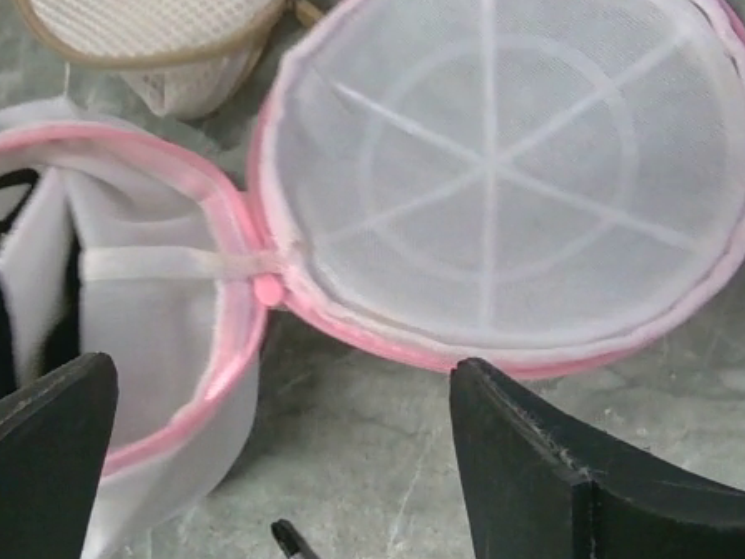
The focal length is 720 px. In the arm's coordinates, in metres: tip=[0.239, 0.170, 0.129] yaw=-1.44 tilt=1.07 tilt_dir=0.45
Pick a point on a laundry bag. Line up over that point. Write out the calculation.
Laundry bag: at (501, 210)
Spot straight below the gripper: (417, 370)
Offset right in the picture ≈ 0.021 m
Offset up in the picture ≈ 0.050 m
Picture right, in the arm's axes = (cos(yaw), sin(yaw)) = (cos(-1.44), sin(-1.44)) = (0.130, -0.991)
Picture up, in the arm's axes = (-sin(yaw), cos(yaw)) = (0.991, 0.130)
Move = offset right × picture right + offset up × picture up = 0.021 × (0.130, -0.991) + 0.050 × (0.991, 0.130) = (0.052, -0.014) m
Goal = tip + move = (0.239, 0.170) + (0.052, -0.014) = (0.291, 0.156) m
Distance to move = √(0.052² + (-0.014)²) = 0.054 m
Lined up to begin with (within 0.02 m)? 0.054 ≥ 0.02, so no
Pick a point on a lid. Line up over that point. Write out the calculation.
Lid: at (519, 118)
Spot straight below the gripper: (417, 370)
Offset right in the picture ≈ 0.027 m
Offset up in the picture ≈ 0.079 m
Picture right, in the arm's axes = (cos(yaw), sin(yaw)) = (cos(-1.44), sin(-1.44)) = (0.130, -0.991)
Picture up, in the arm's axes = (-sin(yaw), cos(yaw)) = (0.991, 0.130)
Move = offset right × picture right + offset up × picture up = 0.027 × (0.130, -0.991) + 0.079 × (0.991, 0.130) = (0.082, -0.016) m
Goal = tip + move = (0.239, 0.170) + (0.082, -0.016) = (0.321, 0.154) m
Distance to move = √(0.082² + (-0.016)²) = 0.084 m
Lined up to begin with (within 0.02 m)? 0.084 ≥ 0.02, so no
